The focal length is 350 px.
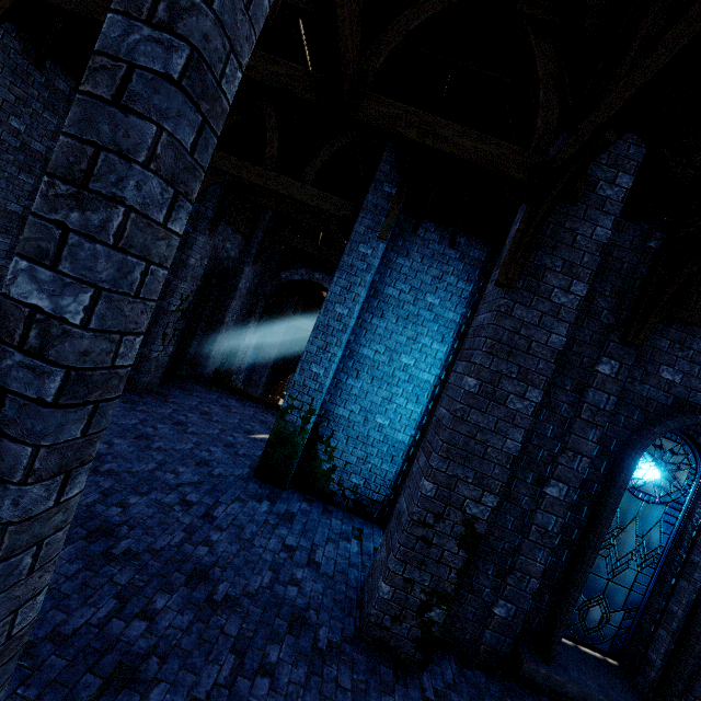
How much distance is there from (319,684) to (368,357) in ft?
18.8

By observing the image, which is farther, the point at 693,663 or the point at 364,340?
the point at 364,340

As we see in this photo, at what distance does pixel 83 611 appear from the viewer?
12.5 feet

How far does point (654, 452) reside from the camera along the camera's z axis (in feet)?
18.1

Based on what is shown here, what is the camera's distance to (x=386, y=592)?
191 inches

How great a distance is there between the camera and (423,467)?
16.9 ft

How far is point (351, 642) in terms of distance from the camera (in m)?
4.79

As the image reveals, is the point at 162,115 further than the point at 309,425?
No

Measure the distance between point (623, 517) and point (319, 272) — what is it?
14441 mm

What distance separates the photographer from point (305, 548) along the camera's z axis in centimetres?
643

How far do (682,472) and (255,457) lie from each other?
870 centimetres

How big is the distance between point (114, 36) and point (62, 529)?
2.61 meters

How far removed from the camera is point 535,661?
16.2ft

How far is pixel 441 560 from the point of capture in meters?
4.80

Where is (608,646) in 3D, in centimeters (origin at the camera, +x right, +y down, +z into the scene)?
(409, 469, 555)

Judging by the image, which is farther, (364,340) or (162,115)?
(364,340)

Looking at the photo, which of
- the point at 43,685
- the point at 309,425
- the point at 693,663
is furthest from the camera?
the point at 309,425

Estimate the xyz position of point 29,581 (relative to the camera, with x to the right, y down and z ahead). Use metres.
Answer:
(-1.77, 1.27, 1.93)

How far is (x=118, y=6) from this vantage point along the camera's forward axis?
1.63 meters

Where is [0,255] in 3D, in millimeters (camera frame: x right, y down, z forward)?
(-8479, -2296, 8492)

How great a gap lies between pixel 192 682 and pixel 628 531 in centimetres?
632

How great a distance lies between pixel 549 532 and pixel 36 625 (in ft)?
20.6

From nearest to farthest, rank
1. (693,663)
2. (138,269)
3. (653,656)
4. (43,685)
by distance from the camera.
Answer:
(138,269)
(43,685)
(693,663)
(653,656)
